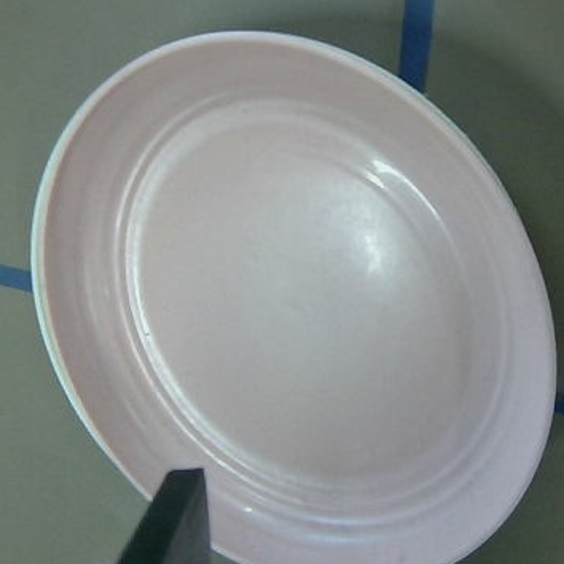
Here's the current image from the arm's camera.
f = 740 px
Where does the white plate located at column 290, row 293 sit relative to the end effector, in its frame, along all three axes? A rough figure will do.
4 cm left, then 1 cm up, then 12 cm forward
